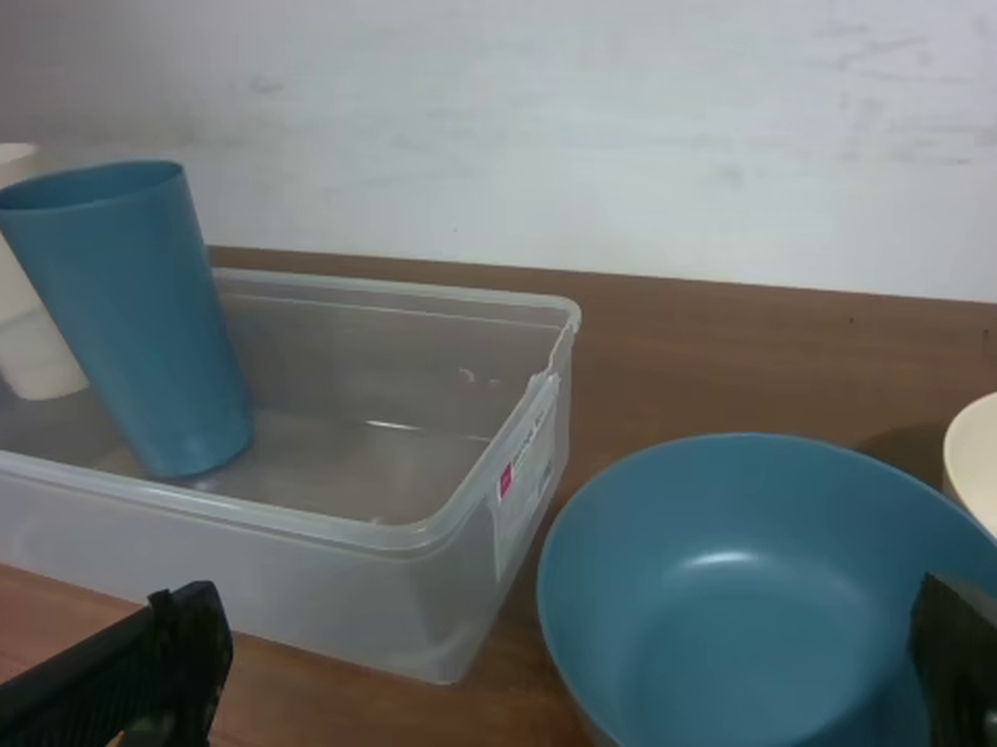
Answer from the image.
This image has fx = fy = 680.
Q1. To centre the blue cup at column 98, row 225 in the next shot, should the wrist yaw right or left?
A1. left

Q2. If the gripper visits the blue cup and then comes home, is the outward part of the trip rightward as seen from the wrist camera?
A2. no

